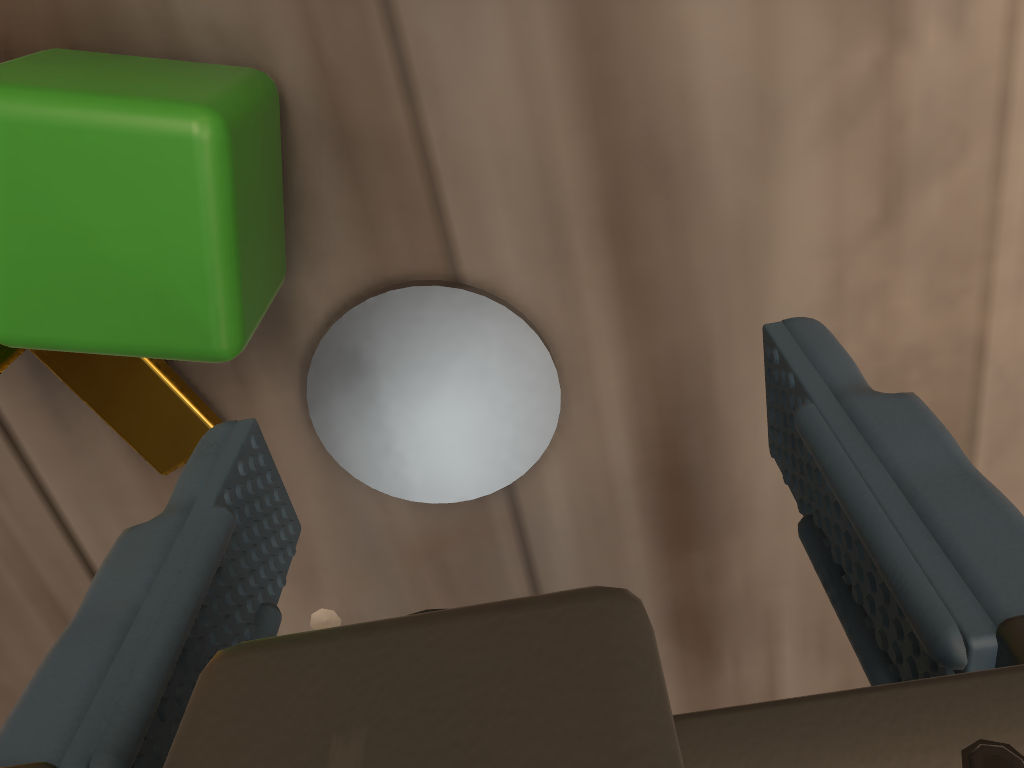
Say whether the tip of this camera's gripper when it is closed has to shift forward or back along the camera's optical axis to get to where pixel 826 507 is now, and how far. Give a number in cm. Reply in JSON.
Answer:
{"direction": "back", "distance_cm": 3.5}

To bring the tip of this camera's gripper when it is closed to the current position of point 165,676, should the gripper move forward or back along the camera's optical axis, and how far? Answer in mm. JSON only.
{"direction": "back", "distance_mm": 53}

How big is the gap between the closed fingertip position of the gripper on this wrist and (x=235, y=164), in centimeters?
7.5

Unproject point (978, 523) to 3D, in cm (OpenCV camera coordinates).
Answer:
(5.4, 1.6, 9.4)

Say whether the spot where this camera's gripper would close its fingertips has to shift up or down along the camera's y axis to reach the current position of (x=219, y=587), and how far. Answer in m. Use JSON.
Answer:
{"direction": "down", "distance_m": 0.023}

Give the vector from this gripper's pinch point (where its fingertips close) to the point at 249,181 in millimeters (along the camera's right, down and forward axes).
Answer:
(-55, -51, 11)

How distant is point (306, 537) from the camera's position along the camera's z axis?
261mm

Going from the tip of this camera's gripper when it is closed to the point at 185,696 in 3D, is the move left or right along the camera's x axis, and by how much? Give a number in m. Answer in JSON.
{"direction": "left", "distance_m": 0.046}

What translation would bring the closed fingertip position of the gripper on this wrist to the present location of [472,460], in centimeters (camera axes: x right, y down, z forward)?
(-1.3, 1.3, 8.5)

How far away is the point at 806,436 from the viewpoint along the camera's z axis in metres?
0.12

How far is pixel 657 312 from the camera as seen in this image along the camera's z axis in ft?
0.73

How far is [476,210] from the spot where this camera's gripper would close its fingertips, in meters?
0.07

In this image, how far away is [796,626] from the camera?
28.5 cm

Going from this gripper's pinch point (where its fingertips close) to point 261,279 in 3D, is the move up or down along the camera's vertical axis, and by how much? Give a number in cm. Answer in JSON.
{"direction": "up", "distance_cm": 3.3}

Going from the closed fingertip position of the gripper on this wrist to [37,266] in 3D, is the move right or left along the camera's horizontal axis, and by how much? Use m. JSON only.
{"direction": "left", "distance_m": 0.095}

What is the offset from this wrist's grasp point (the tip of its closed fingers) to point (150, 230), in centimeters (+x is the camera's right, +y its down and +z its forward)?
(-7.1, -3.9, 0.0)

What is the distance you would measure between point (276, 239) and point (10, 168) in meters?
0.06

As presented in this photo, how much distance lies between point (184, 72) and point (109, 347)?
60 millimetres

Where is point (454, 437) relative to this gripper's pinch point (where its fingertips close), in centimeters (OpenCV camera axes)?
(-1.8, 0.6, 8.1)

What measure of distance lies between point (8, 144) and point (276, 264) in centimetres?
6.2
